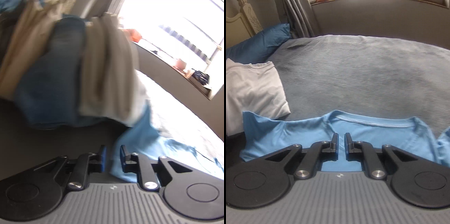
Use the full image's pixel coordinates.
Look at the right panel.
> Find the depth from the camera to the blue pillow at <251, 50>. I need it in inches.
Roughly 23.8 inches.
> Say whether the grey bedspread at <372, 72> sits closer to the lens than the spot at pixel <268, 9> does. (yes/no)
Yes.
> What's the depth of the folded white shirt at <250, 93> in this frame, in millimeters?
Roughly 341 millimeters.
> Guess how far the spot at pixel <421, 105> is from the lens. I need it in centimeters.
Roughly 26.4 centimeters.
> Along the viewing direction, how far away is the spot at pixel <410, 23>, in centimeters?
Roughly 77.7 centimeters.
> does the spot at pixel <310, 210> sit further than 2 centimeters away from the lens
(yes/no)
Yes.
